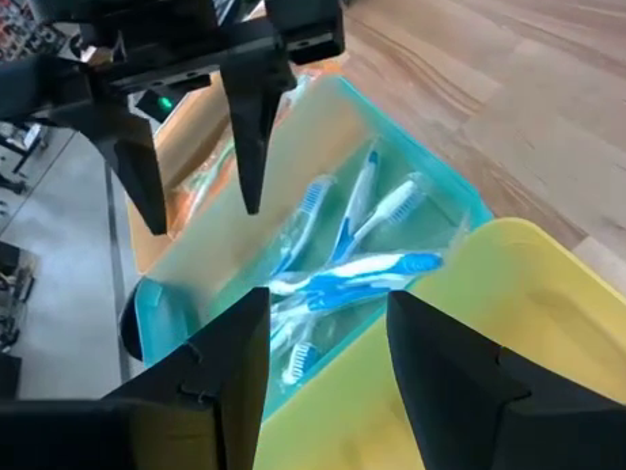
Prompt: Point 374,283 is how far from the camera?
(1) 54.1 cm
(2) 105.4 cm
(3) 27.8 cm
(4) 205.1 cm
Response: 3

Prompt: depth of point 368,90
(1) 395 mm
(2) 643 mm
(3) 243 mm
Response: 1

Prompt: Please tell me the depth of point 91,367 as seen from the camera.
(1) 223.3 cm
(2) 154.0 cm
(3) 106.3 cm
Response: 1

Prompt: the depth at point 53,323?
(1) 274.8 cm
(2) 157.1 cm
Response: 1

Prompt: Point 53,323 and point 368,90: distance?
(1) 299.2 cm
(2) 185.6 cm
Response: 1

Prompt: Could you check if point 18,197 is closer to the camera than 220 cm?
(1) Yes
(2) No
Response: 2

